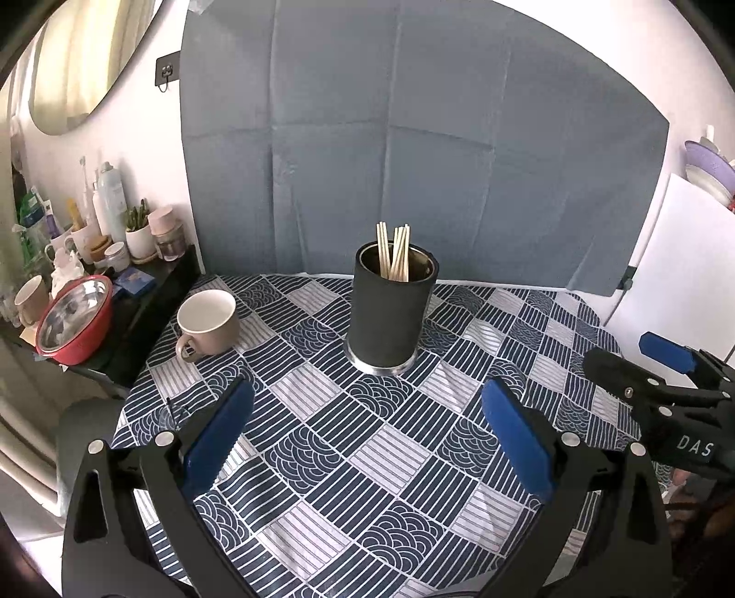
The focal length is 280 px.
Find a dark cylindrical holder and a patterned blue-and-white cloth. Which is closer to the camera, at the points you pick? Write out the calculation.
Dark cylindrical holder: pixel (386, 318), depth ≈ 35.5 cm
Patterned blue-and-white cloth: pixel (358, 484), depth ≈ 27.8 cm
Compare the depths: 27.8 < 35.5
Closer: patterned blue-and-white cloth
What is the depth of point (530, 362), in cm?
45.2
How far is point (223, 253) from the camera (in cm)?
54.8
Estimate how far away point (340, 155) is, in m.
0.440
